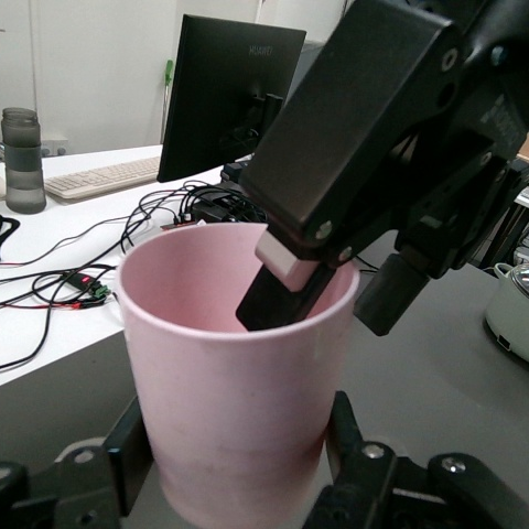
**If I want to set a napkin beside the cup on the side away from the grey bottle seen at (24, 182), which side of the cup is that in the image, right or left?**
right

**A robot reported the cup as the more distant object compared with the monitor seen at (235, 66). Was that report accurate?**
no

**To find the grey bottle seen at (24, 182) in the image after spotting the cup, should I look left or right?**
left

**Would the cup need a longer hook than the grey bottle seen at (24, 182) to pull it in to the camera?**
no

